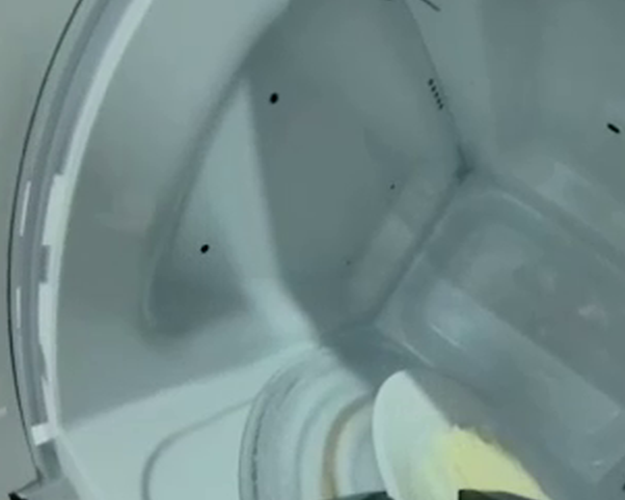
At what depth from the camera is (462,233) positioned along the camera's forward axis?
24.2 centimetres

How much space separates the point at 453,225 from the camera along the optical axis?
245 millimetres

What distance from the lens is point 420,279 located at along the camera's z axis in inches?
10.11

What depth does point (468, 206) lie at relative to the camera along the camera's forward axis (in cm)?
23.8

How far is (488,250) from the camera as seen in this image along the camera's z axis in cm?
23.0
